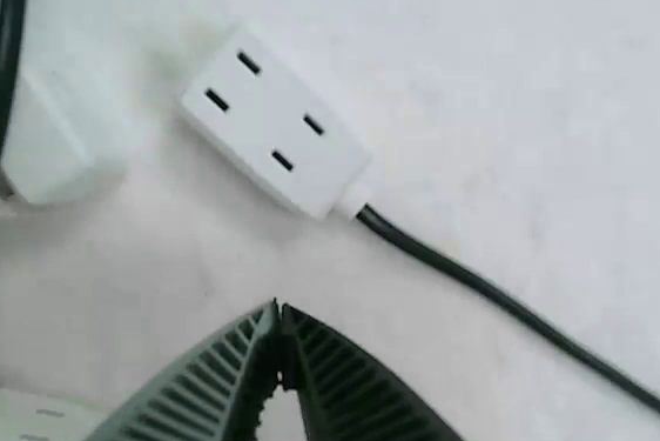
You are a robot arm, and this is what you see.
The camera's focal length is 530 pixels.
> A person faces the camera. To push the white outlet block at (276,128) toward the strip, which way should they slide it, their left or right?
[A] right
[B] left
[A] right
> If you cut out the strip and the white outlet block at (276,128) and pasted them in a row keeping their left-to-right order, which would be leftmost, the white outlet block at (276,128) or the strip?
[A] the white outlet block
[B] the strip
[B] the strip
